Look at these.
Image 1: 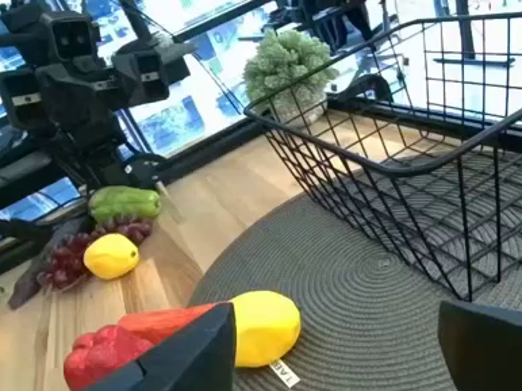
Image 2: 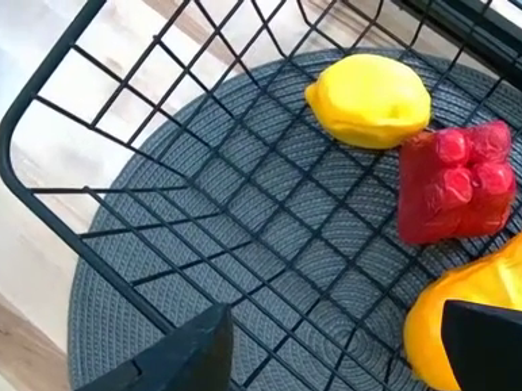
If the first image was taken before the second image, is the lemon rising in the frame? Yes
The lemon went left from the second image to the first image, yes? Yes
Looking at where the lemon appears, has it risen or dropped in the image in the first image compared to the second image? Dropped
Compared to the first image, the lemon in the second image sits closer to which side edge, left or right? Right
